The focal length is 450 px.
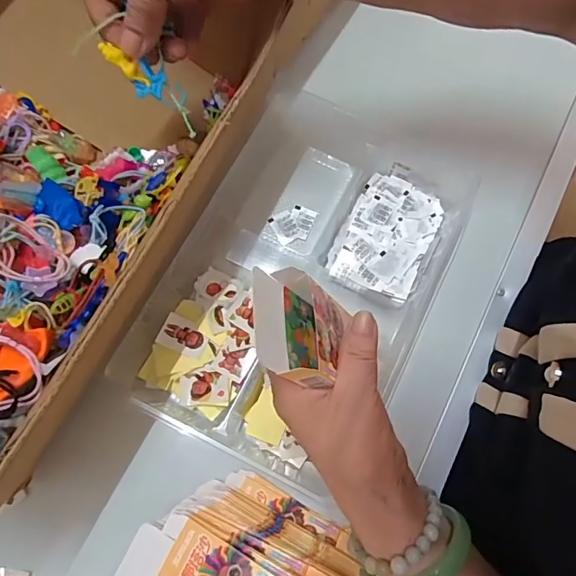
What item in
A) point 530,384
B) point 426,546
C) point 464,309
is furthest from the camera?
point 464,309

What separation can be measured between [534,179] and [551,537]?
0.323 m

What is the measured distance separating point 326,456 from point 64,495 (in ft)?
0.852

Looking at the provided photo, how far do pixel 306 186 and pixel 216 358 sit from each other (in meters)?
0.194

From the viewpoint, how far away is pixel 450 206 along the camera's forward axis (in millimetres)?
437

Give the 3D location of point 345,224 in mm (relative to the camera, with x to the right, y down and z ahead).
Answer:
(55, -59, 426)

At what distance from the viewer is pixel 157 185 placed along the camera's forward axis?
384mm

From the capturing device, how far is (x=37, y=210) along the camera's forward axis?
1.172 feet

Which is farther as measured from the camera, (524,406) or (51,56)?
(51,56)

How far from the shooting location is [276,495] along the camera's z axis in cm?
36.3

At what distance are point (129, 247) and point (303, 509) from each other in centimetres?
25.1

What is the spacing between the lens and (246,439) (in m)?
0.379

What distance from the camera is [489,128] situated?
46.6cm

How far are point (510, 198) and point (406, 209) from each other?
0.114 metres

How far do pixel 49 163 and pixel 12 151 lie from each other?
4.5 cm

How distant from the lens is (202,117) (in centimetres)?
45.9

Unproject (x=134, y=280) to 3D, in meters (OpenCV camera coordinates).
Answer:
(-0.096, -0.004, 0.286)

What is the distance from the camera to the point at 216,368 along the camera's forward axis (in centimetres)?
37.8

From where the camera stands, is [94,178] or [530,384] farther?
[94,178]

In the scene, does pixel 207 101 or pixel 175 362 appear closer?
pixel 175 362

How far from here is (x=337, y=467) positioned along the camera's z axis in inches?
9.77

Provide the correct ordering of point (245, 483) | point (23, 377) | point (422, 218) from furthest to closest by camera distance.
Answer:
1. point (422, 218)
2. point (245, 483)
3. point (23, 377)

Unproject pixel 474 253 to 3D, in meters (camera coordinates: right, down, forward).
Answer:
(0.197, -0.035, 0.464)
